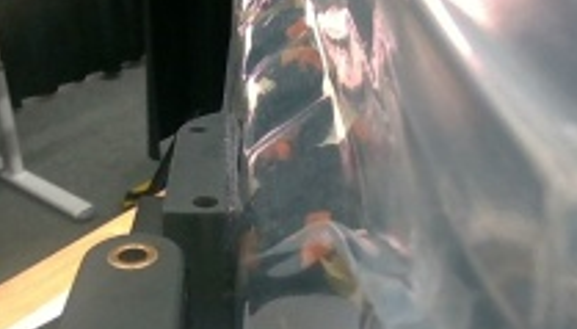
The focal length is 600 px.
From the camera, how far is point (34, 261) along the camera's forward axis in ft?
5.18

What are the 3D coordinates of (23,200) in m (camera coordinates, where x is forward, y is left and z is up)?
(1.834, 0.839, -0.113)

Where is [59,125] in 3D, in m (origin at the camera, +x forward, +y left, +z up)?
(2.265, 0.888, 0.149)

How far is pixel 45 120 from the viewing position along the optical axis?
2292 mm

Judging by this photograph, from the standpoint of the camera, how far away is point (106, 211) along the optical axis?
5.782 feet

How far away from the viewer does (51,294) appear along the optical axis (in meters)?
0.51

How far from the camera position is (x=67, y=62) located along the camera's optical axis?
2.47m

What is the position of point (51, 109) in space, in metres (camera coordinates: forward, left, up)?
(2.398, 0.974, 0.226)

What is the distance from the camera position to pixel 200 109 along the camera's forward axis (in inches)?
63.71

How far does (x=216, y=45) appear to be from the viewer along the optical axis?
1.53 metres

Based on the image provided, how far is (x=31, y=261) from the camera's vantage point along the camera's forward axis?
5.180 feet

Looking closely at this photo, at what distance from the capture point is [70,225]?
1730mm
